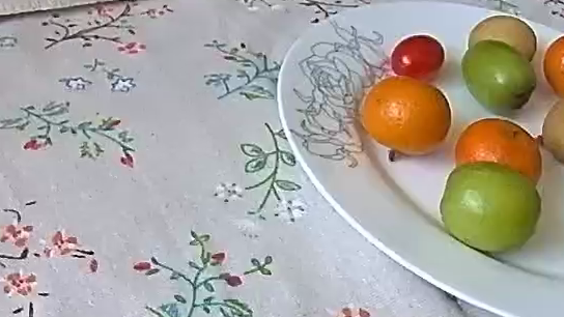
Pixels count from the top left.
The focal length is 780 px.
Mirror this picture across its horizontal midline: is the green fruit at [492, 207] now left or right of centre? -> Right.
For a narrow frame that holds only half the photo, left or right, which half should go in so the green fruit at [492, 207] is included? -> Right.
